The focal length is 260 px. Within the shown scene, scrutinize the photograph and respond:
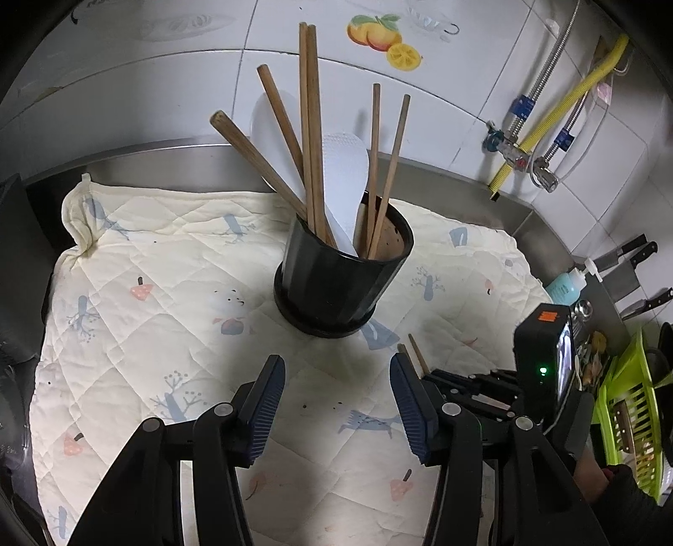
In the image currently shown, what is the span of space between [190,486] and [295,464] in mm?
93

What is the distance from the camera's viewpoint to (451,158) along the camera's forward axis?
0.349m

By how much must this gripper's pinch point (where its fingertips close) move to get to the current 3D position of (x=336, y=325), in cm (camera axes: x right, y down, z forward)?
(0.0, -0.2, 11.8)

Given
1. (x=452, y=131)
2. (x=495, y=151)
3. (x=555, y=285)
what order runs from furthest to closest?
1. (x=555, y=285)
2. (x=495, y=151)
3. (x=452, y=131)

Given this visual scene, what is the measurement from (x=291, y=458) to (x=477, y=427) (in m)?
0.170

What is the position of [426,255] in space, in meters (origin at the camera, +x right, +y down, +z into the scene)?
(0.140, -0.056, 0.385)

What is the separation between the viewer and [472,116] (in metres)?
0.284

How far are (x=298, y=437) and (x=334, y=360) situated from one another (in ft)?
0.276

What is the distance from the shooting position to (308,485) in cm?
16.9

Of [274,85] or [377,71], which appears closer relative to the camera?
[274,85]

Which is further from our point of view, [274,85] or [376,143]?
[376,143]

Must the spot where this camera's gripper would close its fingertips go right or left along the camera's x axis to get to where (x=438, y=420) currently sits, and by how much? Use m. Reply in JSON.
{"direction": "right", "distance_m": 0.033}

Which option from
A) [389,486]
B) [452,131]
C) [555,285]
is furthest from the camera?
[555,285]

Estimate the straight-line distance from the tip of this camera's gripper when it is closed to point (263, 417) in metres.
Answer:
0.056

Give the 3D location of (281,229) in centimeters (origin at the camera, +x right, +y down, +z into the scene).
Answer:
(-7.3, -8.2, 32.8)

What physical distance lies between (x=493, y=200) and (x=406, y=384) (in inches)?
18.70

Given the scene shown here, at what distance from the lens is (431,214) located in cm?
39.1

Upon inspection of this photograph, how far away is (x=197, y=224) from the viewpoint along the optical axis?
282 mm

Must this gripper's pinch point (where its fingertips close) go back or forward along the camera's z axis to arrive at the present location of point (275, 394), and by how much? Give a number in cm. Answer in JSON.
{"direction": "back", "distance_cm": 2.9}

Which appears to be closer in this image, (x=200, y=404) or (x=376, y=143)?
(x=200, y=404)

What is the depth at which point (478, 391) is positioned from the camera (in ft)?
0.703

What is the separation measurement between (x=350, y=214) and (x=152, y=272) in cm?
22.4

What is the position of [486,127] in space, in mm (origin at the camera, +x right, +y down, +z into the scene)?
(240, -264, 303)

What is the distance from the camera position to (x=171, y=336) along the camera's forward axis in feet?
0.682

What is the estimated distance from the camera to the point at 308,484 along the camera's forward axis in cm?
17.0

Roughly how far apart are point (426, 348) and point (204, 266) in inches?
10.70

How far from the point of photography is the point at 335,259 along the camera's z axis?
0.181 meters
